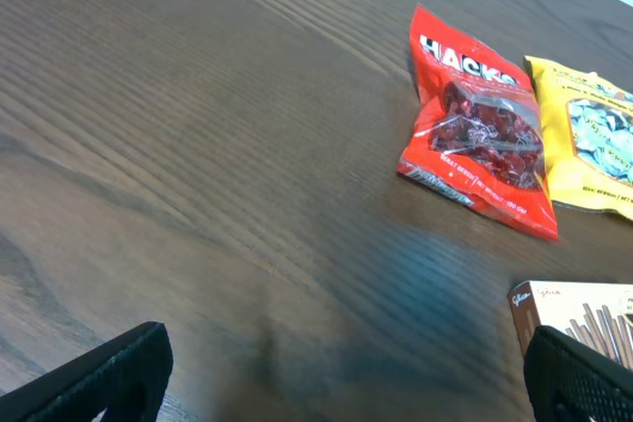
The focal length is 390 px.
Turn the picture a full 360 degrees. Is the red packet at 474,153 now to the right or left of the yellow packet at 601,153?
left

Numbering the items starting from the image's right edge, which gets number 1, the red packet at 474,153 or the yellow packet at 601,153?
the yellow packet

